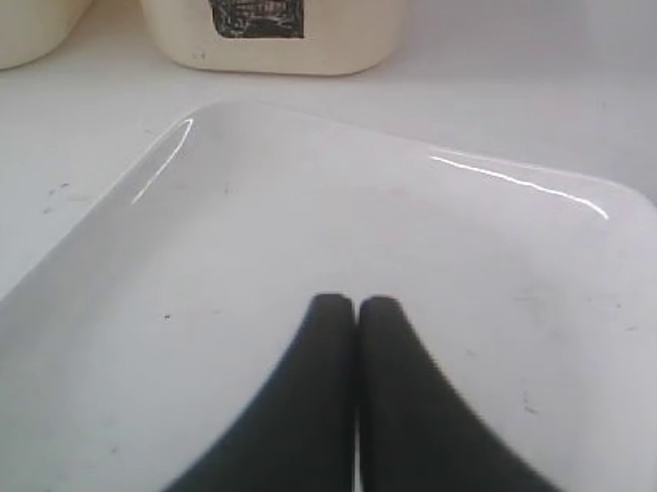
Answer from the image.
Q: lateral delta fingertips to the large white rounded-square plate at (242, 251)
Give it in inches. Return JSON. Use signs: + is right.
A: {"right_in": -1.9}
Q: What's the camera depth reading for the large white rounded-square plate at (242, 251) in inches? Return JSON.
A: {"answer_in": 13.9}
